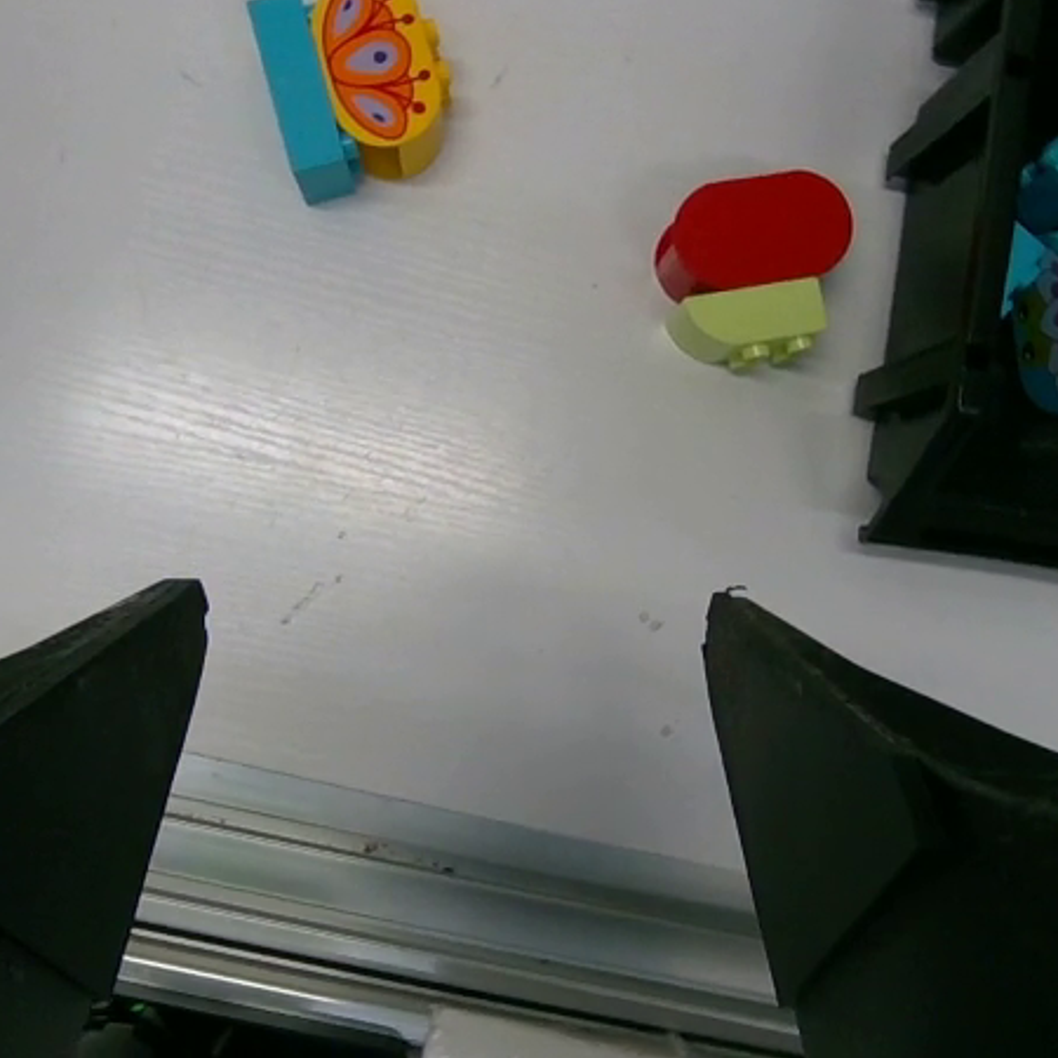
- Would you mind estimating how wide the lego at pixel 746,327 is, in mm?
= 25
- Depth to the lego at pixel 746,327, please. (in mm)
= 313
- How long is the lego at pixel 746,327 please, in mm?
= 51
